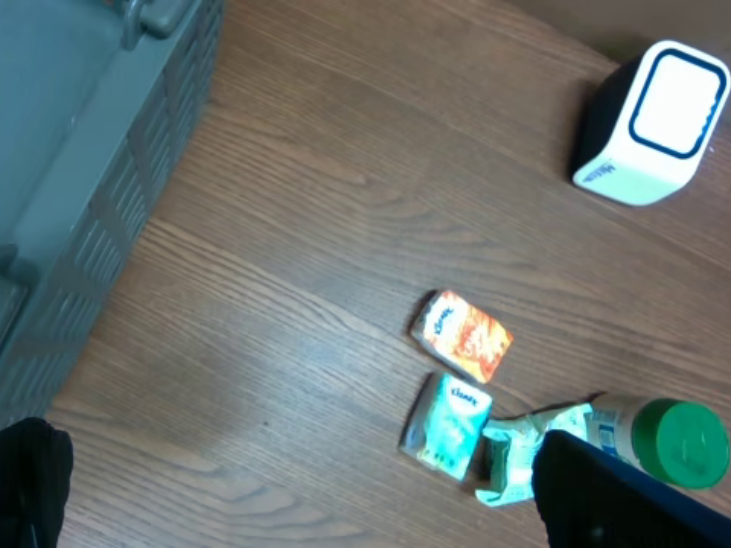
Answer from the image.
### Shift needed to aim at the grey basket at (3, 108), excluding any forward motion? [cm] Answer in a sentence.
Relative to where the gripper currently aims, the grey basket lies 23.7 centimetres left and 1.9 centimetres up.

### Please find the distance between the snack bag at (465, 337) and the gripper's fingertips. [cm] Answer in a sentence.
The snack bag at (465, 337) is located 35.7 centimetres from the end effector's fingertips.

### How far forward until the jaws are level with the grey basket? [cm] Answer in a sentence.
The gripper's remaining advance to be level with the grey basket is 34.1 centimetres.

